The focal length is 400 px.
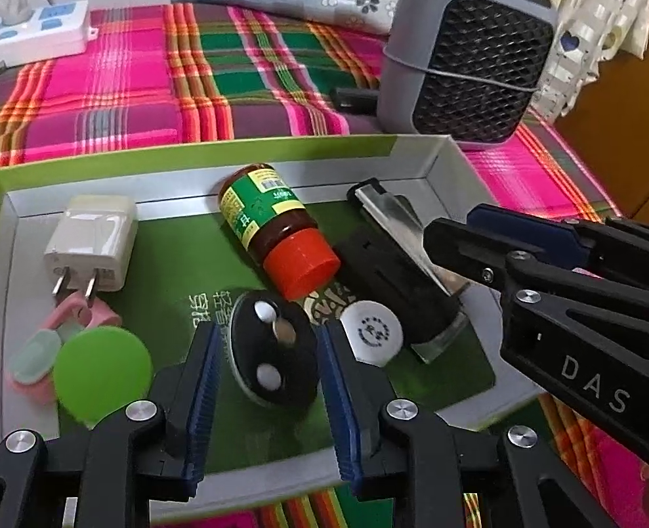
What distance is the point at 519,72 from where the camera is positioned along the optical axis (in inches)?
8.55

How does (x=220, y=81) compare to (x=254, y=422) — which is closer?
(x=254, y=422)

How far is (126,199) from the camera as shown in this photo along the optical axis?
155 mm

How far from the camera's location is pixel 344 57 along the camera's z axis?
0.328 meters

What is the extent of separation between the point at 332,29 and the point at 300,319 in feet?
1.086

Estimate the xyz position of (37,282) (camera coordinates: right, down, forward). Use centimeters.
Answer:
(-12.4, 1.1, 14.4)

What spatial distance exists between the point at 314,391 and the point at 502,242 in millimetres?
84

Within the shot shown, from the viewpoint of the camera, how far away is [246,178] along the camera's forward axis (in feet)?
0.541

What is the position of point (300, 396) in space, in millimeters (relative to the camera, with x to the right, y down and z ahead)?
(-7, 47, 138)

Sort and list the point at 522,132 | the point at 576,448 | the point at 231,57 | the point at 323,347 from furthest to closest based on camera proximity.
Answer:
the point at 522,132 > the point at 231,57 > the point at 576,448 > the point at 323,347

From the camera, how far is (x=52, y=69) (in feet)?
0.765

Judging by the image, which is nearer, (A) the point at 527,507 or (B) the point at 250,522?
(A) the point at 527,507

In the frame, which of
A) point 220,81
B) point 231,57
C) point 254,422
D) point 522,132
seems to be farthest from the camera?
point 522,132

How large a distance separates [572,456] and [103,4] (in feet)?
2.058

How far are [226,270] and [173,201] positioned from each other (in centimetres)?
4.6

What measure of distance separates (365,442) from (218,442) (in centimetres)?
7.8

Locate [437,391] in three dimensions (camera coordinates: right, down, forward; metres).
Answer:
(0.050, 0.055, 0.166)

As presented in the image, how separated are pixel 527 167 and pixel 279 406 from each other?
0.905 ft

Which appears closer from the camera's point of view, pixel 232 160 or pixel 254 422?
pixel 254 422

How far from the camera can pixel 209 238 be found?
180 millimetres

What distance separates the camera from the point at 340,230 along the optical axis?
0.202m

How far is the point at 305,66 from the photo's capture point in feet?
0.968

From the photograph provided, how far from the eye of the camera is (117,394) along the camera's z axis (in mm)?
105
